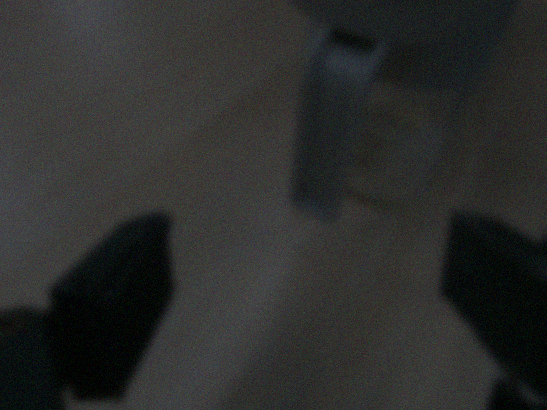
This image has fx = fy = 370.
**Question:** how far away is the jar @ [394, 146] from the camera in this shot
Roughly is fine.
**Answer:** Maybe 6 in.

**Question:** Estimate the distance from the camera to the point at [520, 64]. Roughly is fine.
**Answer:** The depth is 11 in.

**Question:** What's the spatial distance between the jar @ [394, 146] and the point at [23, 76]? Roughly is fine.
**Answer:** Somewhere around 11 in.

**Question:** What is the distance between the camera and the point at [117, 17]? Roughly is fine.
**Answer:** Estimated at 13 in.

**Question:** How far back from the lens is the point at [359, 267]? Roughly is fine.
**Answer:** The point at [359, 267] sits about 7 in away.

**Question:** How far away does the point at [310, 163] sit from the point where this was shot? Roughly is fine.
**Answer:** It's roughly 6 in from the lens.

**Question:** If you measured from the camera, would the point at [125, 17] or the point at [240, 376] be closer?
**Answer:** The point at [240, 376], it seems.

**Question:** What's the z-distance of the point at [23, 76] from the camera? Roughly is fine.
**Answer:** 11 in from the camera.

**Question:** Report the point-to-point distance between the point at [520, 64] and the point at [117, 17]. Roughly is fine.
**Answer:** Close to 13 in.

